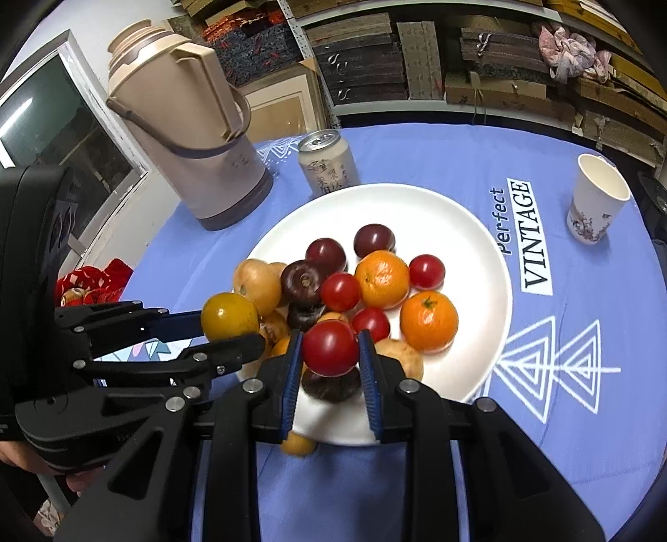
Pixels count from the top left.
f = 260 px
I want to know how far pixel 357,456 is from the camera. (in centimetres) No need to be exact.

Close to 16 cm.

Does pixel 404,430 appear closer to the camera than pixel 235,300 in this picture?

yes

So which is further, pixel 483,121 or pixel 187,346?

It's pixel 483,121.

What depth does the camera see pixel 308,69 at? (in centimetres) No need to be exact.

Roughly 88 cm from the viewpoint.

Pixel 353,494 — depth? (in centimetres) No need to be exact.

It's about 14 cm away.

